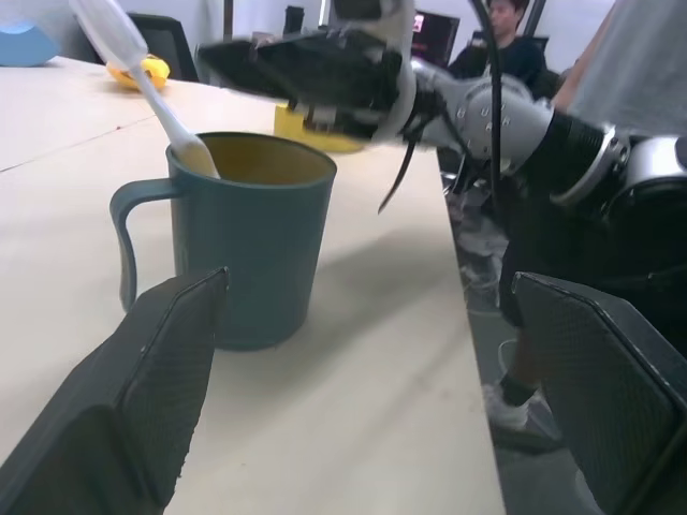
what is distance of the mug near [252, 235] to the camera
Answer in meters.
0.195

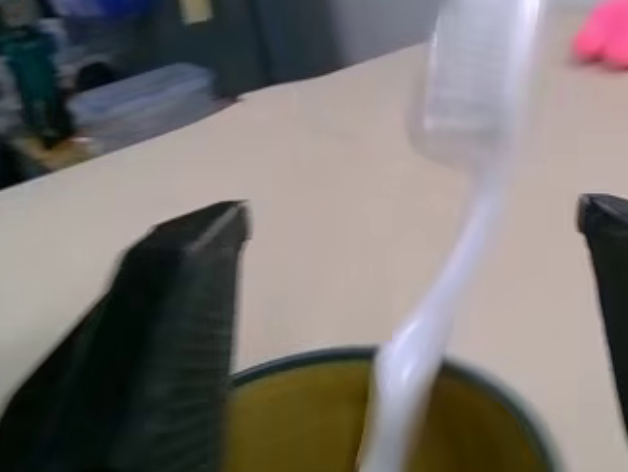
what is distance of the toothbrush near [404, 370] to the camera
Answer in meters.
0.139

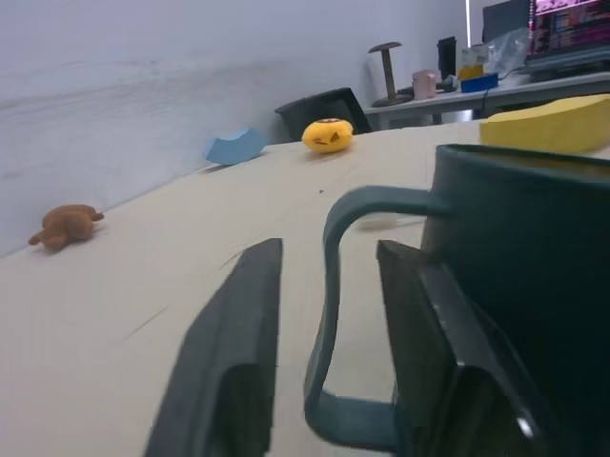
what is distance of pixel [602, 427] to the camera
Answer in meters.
0.065

